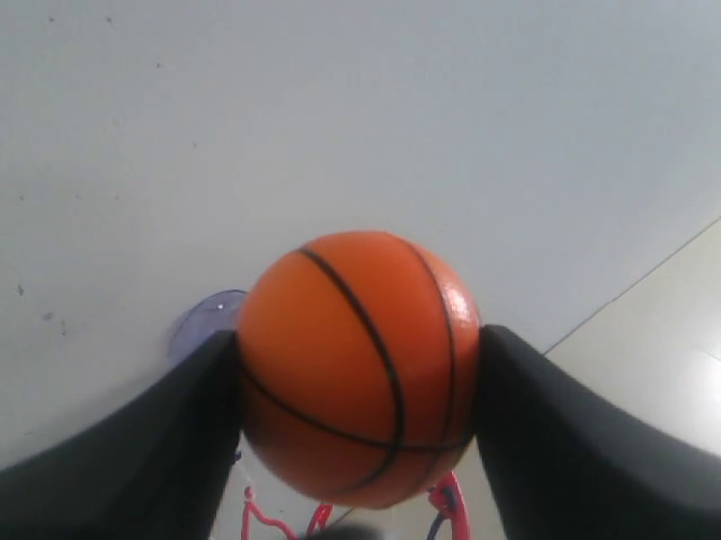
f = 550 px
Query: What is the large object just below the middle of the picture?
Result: It is an orange toy basketball with black lines.
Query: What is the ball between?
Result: Two dark gripper fingers
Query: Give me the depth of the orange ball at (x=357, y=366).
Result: about 4.1 inches
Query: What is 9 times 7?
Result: 63
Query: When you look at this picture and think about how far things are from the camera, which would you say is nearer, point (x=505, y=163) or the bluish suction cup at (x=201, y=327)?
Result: the bluish suction cup at (x=201, y=327)
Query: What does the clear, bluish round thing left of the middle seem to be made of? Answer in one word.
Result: Plastic
